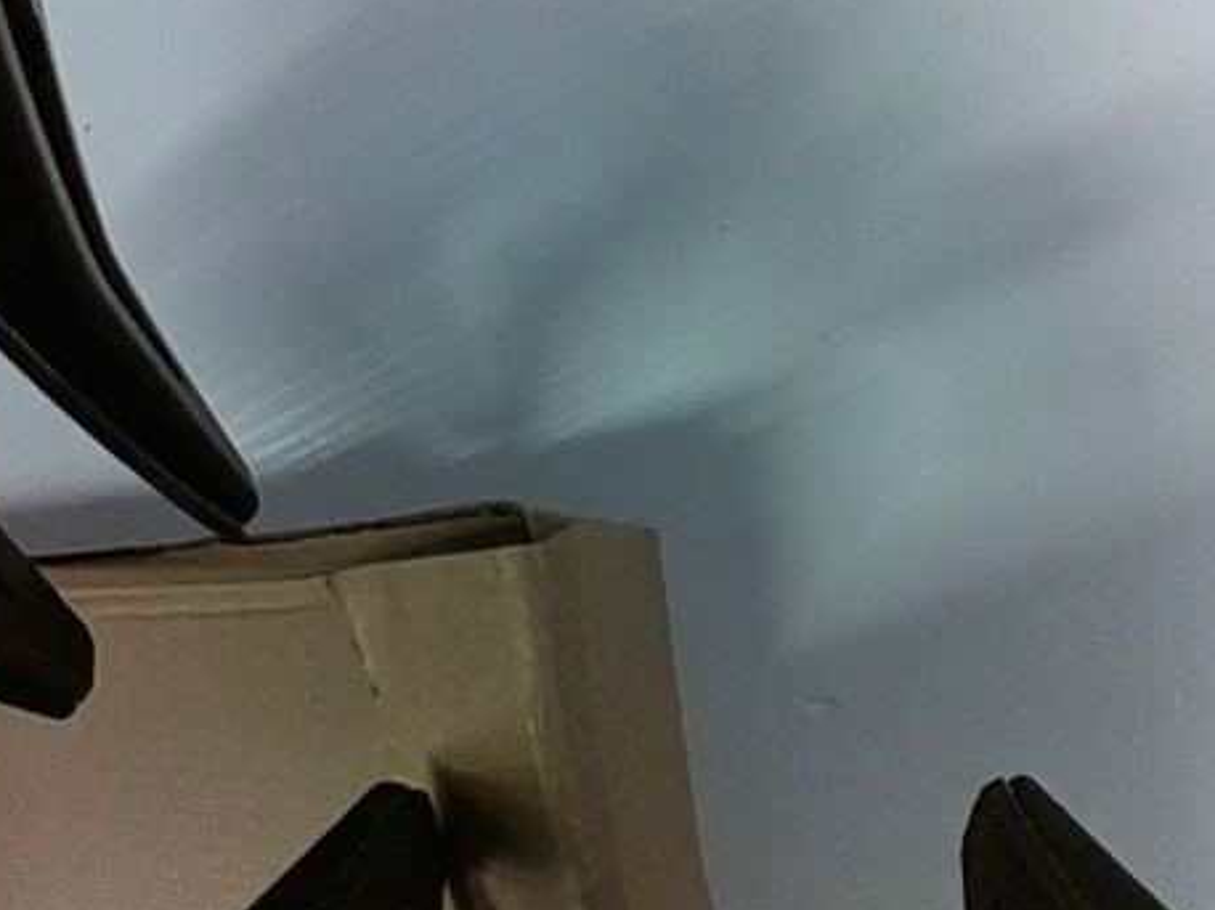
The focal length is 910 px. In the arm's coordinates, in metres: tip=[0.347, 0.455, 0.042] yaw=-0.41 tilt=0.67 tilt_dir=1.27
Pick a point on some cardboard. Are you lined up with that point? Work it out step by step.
Cardboard: at (468, 653)
Going straight down, the gripper lands at: (730, 754)
Error right in the picture ≈ -0.023 m
Error up in the picture ≈ 0.022 m
Picture right, in the arm's axes = (cos(yaw), sin(yaw)) = (cos(-0.41), sin(-0.41)) = (0.917, -0.399)
Picture up, in the arm's axes = (-sin(yaw), cos(yaw)) = (0.399, 0.917)
Move = error right × picture right + error up × picture up = -0.023 × (0.917, -0.399) + 0.022 × (0.399, 0.917) = (-0.012, 0.029) m
Target = tip + move = (0.347, 0.455) + (-0.012, 0.029) = (0.335, 0.484) m
Length of the move = √((-0.012)² + 0.029²) = 0.031 m
Lined up (within 0.02 m)? 0.031 ≥ 0.02, so no
